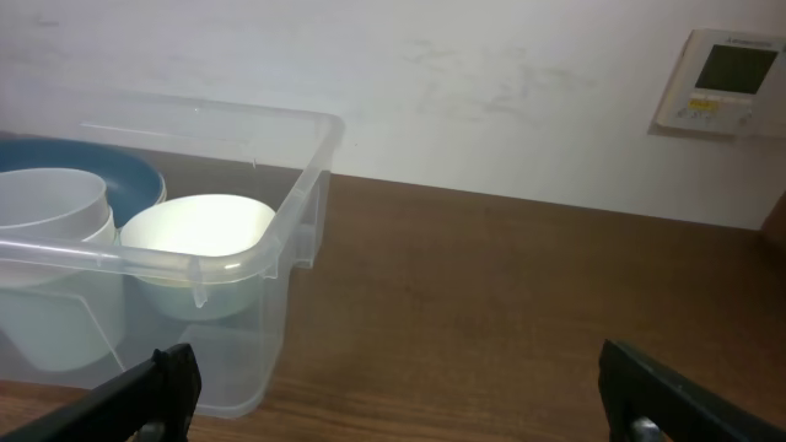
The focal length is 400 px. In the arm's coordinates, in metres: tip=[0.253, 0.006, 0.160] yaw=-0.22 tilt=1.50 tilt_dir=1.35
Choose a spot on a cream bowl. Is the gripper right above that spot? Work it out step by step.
Cream bowl: at (198, 240)
Where the gripper would land: below the picture
Offset right in the picture: about -0.156 m
Offset up in the picture: about 0.226 m
Picture right, in the arm's axes = (cos(yaw), sin(yaw)) = (cos(-0.22), sin(-0.22)) = (0.976, -0.218)
Picture up, in the arm's axes = (-sin(yaw), cos(yaw)) = (0.218, 0.976)
Move = offset right * picture right + offset up * picture up = -0.156 * (0.976, -0.218) + 0.226 * (0.218, 0.976) = (-0.103, 0.255) m
Target = tip + move = (0.253, 0.006) + (-0.103, 0.255) = (0.150, 0.261) m
Length of the move = sqrt((-0.103)^2 + 0.255^2) = 0.275 m
Lined up (within 0.02 m)? 0.275 >= 0.02, so no
